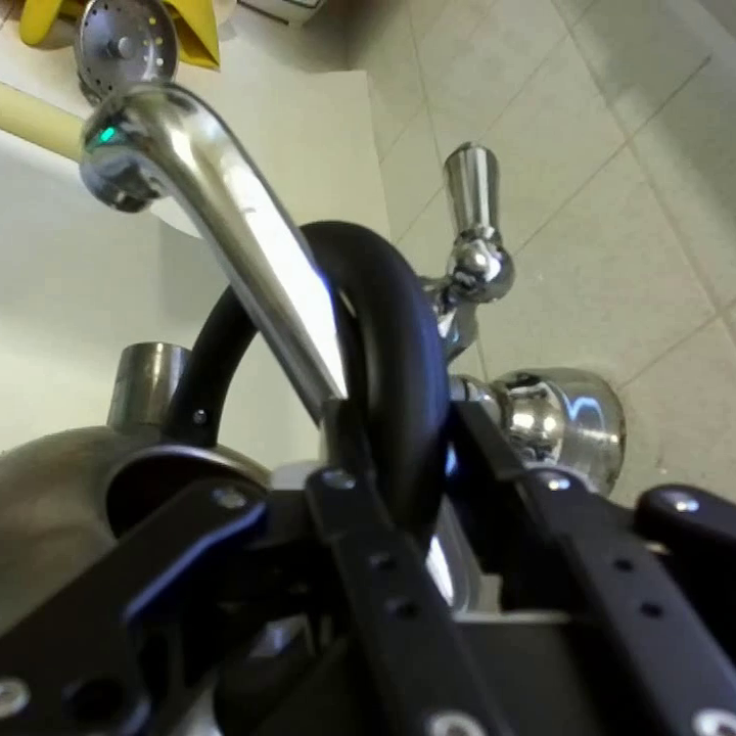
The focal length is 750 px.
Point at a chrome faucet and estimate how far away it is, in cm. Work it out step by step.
Pixel: (164, 149)
Opposite edges: (103, 101), (338, 339)
Apparent size = sqrt((338 - 103)^2 + (339 - 101)^2) = 334 px
Actual size: about 8.4 cm
Depth = focal length * actual size / apparent size = 750 * 8.4 / 334 = 18.9 cm
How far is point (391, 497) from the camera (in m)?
0.151
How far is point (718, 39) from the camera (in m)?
0.268
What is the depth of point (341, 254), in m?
0.183
